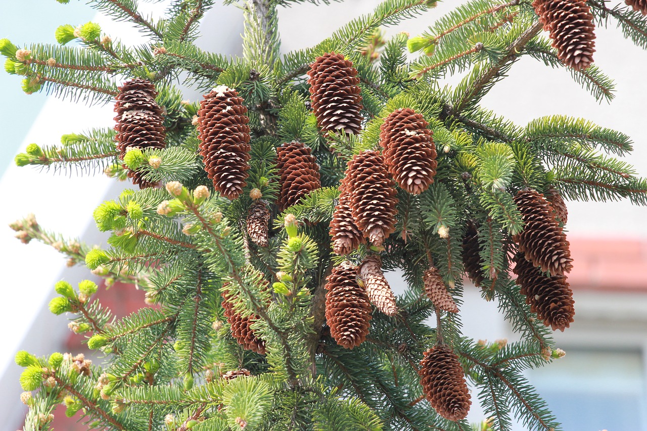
To fit around the hanging pine cone seen at (x=225, y=140), the fingers should spread 47 millimeters.
The camera is separated from the hanging pine cone seen at (x=225, y=140) by 765 millimeters.
The longest measurement of the hanging pine cone seen at (x=225, y=140) is around 110 millimeters.
